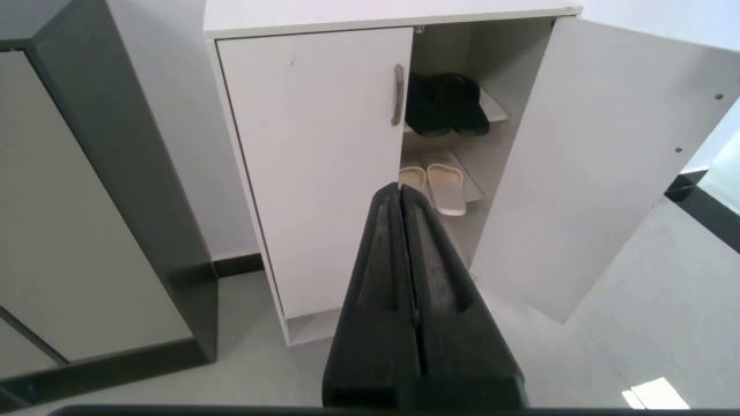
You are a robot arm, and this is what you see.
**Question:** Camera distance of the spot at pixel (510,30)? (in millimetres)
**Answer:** Somewhere near 590 millimetres.

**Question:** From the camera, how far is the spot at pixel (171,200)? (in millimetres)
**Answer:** The spot at pixel (171,200) sits about 704 millimetres away.

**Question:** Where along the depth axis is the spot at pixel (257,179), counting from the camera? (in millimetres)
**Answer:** 515 millimetres, roughly.

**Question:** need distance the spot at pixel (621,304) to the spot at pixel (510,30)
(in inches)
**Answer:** My estimate is 30.5 inches.

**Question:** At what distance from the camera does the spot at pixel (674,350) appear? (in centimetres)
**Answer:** 90.0 centimetres.

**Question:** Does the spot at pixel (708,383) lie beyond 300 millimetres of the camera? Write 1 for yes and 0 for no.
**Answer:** 1

